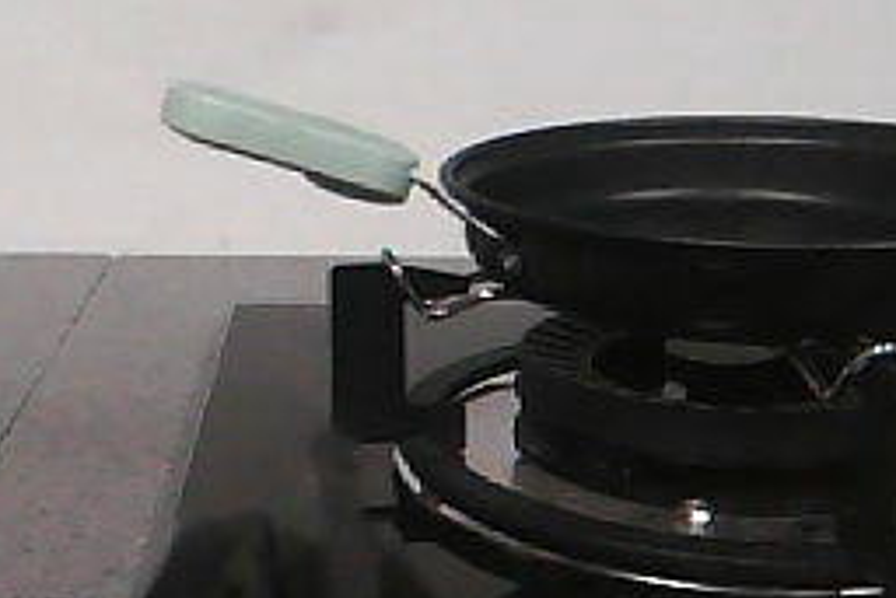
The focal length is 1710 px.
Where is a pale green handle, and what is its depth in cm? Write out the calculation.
Position in the image: (355, 162)
Endpoints: (164, 97), (413, 180)
Size in the image = sqrt((413 - 164)^2 + (180 - 97)^2) = 262 px
True size: about 6.4 cm
Distance = focal length * true size / size in the image = 1710 * 6.4 / 262 = 41.8 cm
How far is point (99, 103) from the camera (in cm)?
73.9
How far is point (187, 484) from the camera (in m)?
0.482
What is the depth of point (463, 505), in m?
0.433
